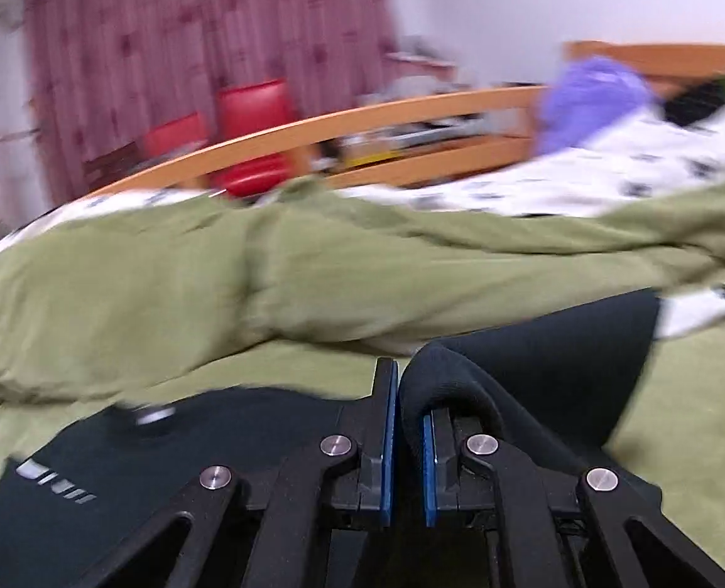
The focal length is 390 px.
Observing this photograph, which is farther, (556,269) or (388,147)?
(388,147)

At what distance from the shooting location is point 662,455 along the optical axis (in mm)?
235

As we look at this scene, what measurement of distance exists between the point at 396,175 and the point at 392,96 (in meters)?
0.86

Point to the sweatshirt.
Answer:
(527, 365)

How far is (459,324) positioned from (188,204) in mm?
567

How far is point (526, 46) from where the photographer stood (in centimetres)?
116.5

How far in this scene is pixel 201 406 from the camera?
16.72 inches

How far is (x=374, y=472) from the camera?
0.255ft

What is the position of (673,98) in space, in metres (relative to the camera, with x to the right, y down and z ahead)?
(0.525, -0.335, 0.440)

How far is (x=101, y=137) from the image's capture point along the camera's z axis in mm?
1767

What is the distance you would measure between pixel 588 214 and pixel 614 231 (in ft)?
0.16

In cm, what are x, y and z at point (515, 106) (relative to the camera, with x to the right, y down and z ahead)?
(40.4, -50.7, 89.9)

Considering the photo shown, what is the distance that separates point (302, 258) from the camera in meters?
0.48

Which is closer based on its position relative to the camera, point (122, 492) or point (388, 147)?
point (122, 492)

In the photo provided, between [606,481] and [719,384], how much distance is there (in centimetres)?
37.6

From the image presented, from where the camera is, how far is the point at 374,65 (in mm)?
2006

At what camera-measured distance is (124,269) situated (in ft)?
1.89
